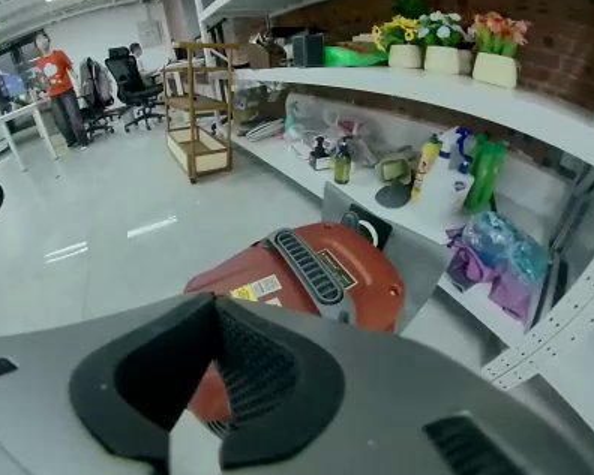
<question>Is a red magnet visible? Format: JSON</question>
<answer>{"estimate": false}</answer>
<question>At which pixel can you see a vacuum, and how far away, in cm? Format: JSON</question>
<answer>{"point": [321, 270], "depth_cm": 23.8}</answer>
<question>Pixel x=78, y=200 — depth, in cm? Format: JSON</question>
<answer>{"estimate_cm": 105.3}</answer>
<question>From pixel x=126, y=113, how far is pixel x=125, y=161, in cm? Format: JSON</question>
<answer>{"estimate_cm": 182.2}</answer>
